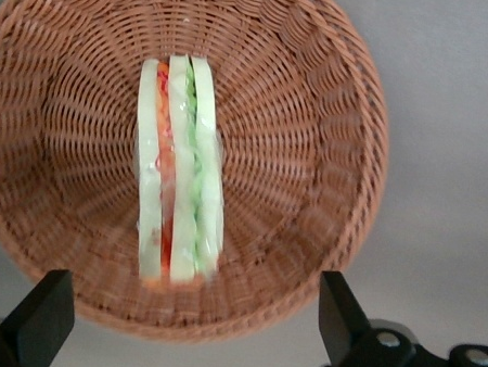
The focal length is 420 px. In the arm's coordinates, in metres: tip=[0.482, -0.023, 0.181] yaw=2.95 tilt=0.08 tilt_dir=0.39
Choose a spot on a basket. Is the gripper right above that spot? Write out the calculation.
Basket: at (23, 51)
Spot straight below the gripper: (217, 205)
Gap right in the image ≈ -0.138 m
Gap up in the image ≈ 0.088 m
Image right, in the arm's axes = (cos(yaw), sin(yaw)) = (cos(2.95), sin(2.95)) = (-0.982, 0.190)
Image up, in the arm's axes = (-sin(yaw), cos(yaw)) = (-0.190, -0.982)
Move = gap right * image right + gap up * image up = -0.138 * (-0.982, 0.190) + 0.088 * (-0.190, -0.982) = (0.119, -0.113) m
Target = tip + move = (0.482, -0.023) + (0.119, -0.113) = (0.601, -0.136) m
Distance to move = sqrt(0.119^2 + (-0.113)^2) = 0.164 m
Lined up (within 0.02 m)? 0.164 >= 0.02, so no
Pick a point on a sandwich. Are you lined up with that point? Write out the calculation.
Sandwich: at (179, 169)
Spot straight below the gripper: (217, 205)
Gap right in the image ≈ -0.021 m
Gap up in the image ≈ 0.020 m
Image right, in the arm's axes = (cos(yaw), sin(yaw)) = (cos(2.95), sin(2.95)) = (-0.982, 0.190)
Image up, in the arm's axes = (-sin(yaw), cos(yaw)) = (-0.190, -0.982)
Move = gap right * image right + gap up * image up = -0.021 * (-0.982, 0.190) + 0.020 * (-0.190, -0.982) = (0.017, -0.024) m
Target = tip + move = (0.482, -0.023) + (0.017, -0.024) = (0.499, -0.047) m
Distance to move = sqrt(0.017^2 + (-0.024)^2) = 0.029 m
Lined up (within 0.02 m)? 0.029 >= 0.02, so no
